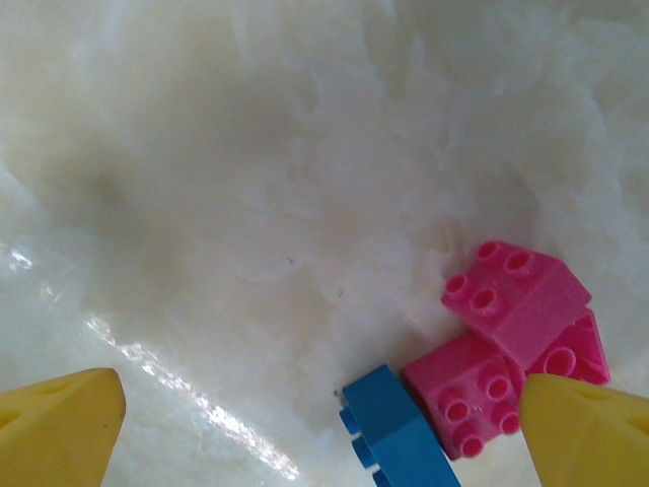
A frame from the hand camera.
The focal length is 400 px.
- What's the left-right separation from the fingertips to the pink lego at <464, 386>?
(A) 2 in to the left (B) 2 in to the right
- (B) 2 in to the right
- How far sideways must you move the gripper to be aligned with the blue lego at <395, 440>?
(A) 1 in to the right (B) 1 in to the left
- (A) 1 in to the right
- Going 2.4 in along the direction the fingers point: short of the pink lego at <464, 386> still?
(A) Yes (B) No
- (B) No
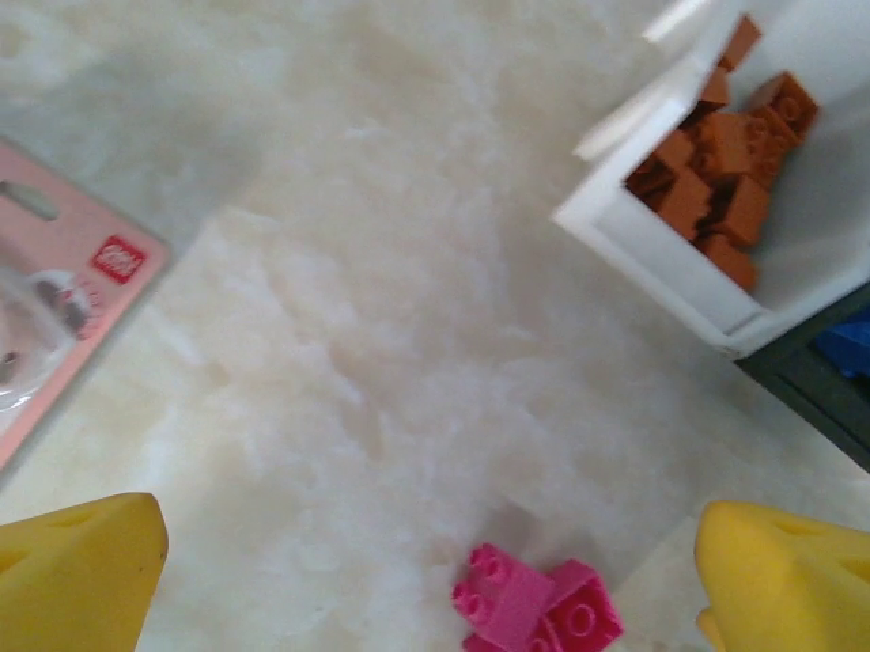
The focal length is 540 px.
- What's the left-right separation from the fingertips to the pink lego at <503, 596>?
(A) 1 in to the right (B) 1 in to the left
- (A) 1 in to the right
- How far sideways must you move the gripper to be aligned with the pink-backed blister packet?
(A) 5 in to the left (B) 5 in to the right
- (A) 5 in to the left
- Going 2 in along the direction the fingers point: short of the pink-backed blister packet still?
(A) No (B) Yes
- (B) Yes
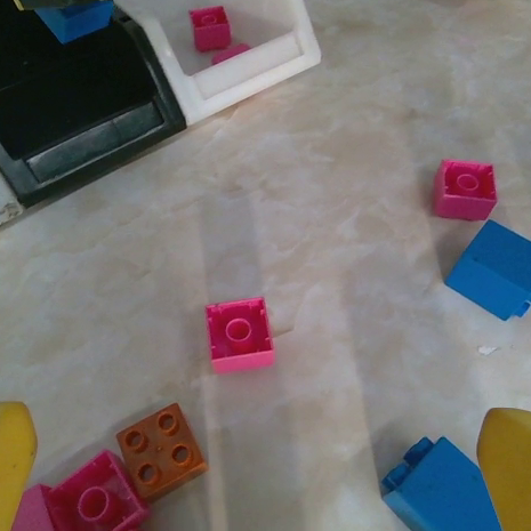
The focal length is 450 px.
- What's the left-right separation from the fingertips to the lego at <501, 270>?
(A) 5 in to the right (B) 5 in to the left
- (A) 5 in to the right
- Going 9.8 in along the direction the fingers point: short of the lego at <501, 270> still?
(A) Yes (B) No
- (B) No
